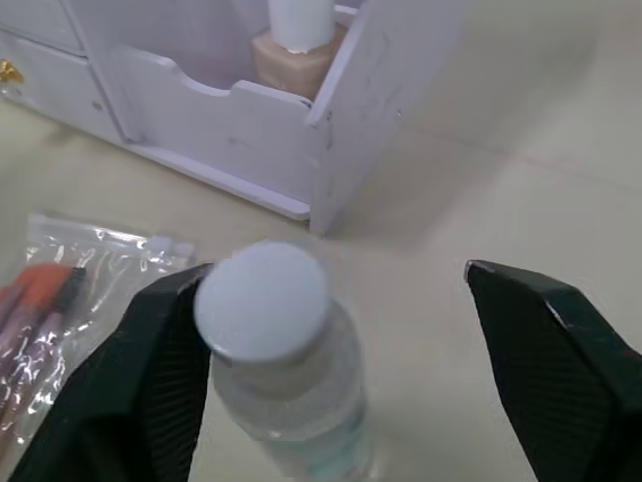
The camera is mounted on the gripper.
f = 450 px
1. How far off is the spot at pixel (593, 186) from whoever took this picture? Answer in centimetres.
24.2
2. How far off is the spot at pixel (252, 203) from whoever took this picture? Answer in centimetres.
23.8
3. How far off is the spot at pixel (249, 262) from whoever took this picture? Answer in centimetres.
7.9
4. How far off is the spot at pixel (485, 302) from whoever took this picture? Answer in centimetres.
9.6
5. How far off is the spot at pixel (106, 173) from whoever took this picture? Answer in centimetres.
25.0
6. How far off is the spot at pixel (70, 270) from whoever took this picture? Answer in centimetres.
20.9
